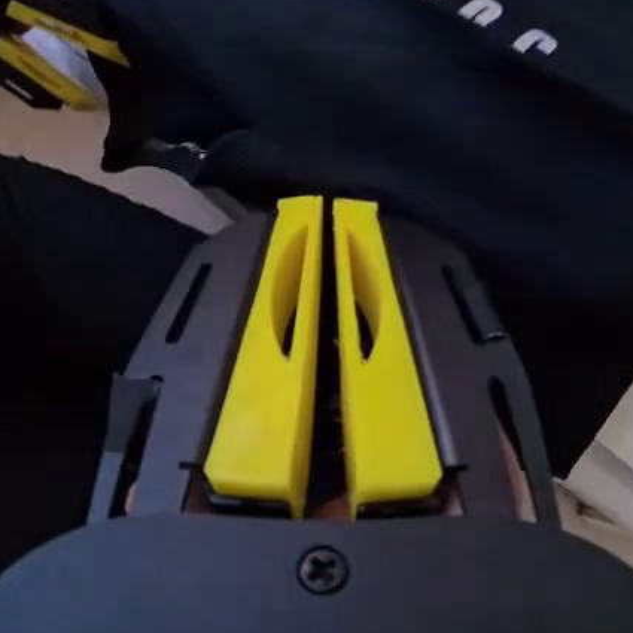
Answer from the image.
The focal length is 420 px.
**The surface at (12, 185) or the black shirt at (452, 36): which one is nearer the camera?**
the black shirt at (452, 36)

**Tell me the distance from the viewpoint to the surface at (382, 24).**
approx. 0.235 metres

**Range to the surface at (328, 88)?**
approx. 0.235 metres

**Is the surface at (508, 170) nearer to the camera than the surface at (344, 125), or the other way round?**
the surface at (508, 170)

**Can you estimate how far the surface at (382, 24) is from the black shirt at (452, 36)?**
approx. 0.049 metres

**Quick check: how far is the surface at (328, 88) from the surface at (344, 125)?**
approx. 0.029 metres

